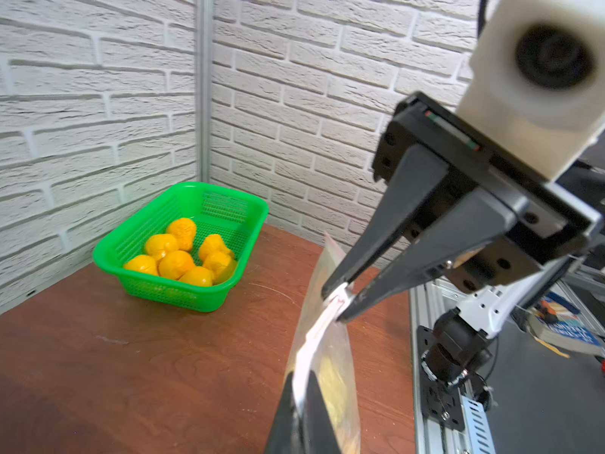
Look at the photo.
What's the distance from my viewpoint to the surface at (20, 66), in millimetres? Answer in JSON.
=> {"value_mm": 398}
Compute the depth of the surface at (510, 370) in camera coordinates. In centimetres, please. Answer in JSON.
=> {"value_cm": 54.1}
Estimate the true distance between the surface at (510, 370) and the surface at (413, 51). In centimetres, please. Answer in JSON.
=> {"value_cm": 67.6}
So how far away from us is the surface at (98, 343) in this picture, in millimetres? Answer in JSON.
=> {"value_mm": 419}
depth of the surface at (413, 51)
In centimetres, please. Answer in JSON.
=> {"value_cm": 55.1}
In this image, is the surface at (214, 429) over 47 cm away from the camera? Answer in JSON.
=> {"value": false}
